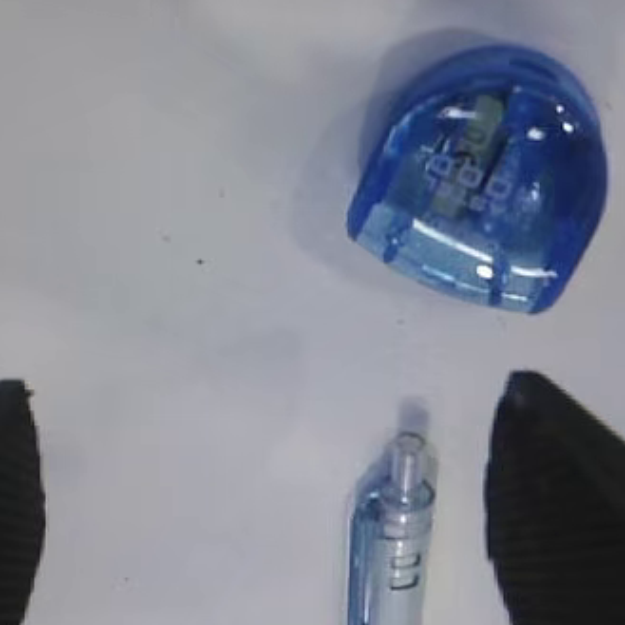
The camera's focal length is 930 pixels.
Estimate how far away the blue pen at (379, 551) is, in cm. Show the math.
Actual span ≈ 1.7 cm
Opposite edges: (349, 548), (426, 557)
Apparent span = √((426 − 349)² + (557 − 548)²) = 78 px
Depth = focal length × actual span ÷ apparent span = 930 × 1.7 ÷ 78 = 20.3 cm
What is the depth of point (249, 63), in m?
0.16
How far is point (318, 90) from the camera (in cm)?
16.2
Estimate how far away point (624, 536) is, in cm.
8.1
